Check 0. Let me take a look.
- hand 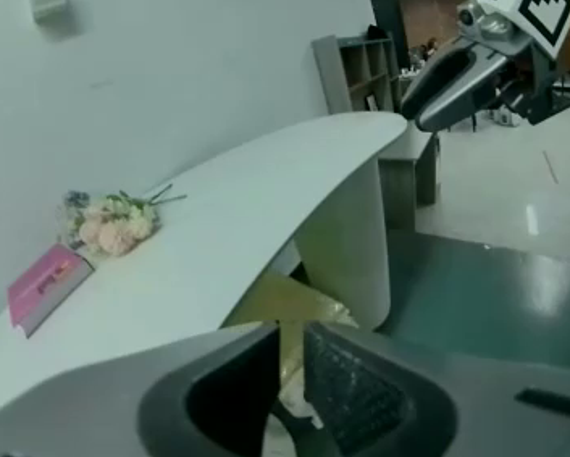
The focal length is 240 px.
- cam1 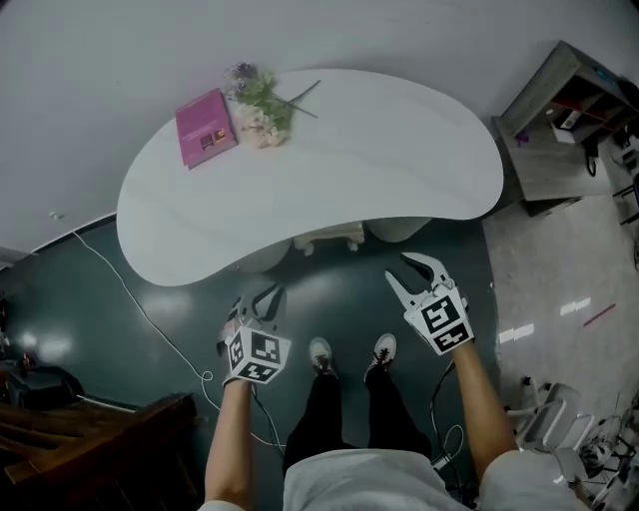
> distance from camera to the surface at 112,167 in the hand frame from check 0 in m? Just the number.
0.550
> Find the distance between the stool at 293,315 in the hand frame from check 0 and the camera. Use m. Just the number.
0.596
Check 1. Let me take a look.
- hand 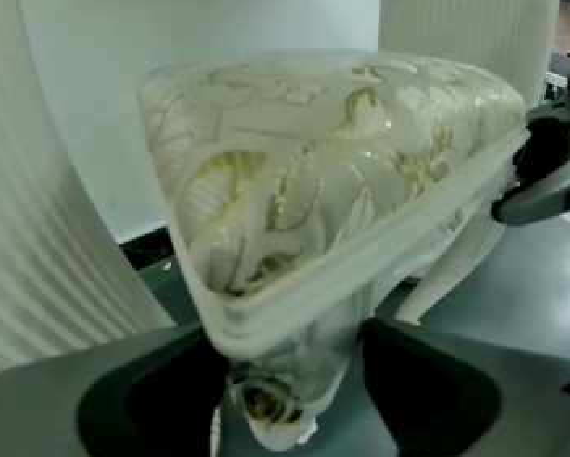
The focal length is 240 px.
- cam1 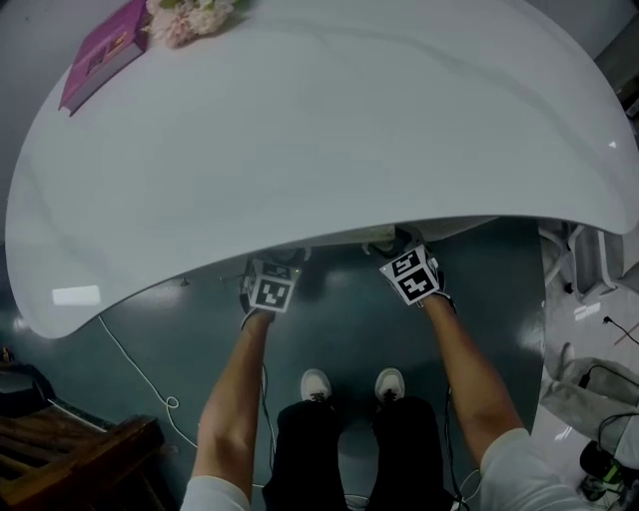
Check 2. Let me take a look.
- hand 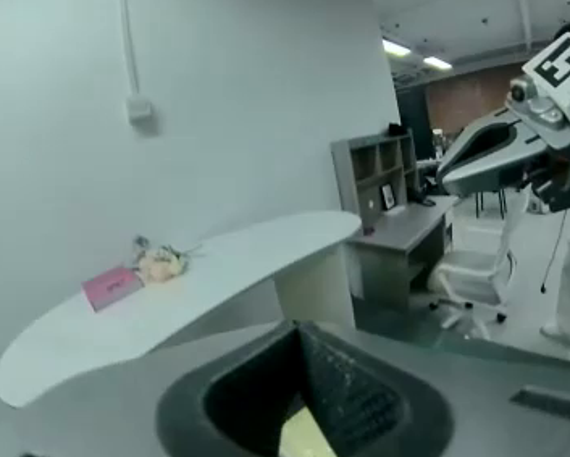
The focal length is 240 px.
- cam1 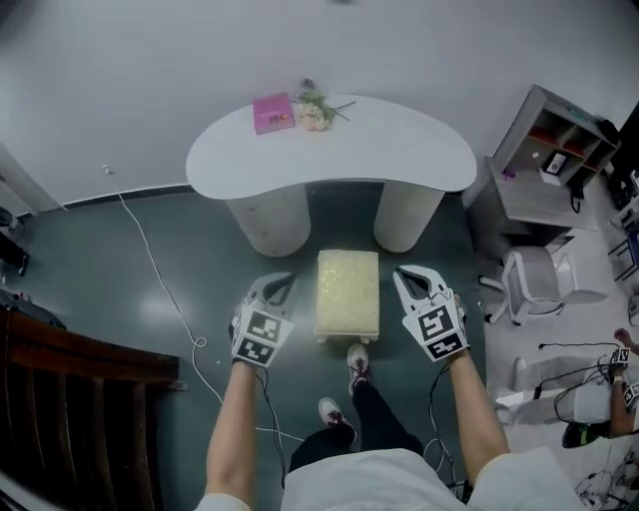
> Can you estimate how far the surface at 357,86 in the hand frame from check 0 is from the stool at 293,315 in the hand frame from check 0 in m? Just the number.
1.188
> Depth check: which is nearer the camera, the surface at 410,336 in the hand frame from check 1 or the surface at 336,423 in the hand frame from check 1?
surface at 410,336 in the hand frame from check 1
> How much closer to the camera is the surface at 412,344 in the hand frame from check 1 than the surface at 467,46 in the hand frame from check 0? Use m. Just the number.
0.097
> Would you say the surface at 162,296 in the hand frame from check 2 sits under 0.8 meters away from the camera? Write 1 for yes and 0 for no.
1
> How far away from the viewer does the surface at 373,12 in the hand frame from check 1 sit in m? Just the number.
0.490
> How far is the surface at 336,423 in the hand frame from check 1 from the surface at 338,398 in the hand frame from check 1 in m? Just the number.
0.042
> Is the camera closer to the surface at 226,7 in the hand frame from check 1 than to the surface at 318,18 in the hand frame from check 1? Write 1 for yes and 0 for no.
1
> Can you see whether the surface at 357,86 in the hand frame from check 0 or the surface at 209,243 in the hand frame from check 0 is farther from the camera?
surface at 357,86 in the hand frame from check 0
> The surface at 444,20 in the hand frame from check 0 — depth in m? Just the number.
3.677
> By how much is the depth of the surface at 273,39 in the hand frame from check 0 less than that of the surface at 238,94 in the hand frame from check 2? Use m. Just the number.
0.219
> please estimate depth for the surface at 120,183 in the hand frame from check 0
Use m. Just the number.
0.574
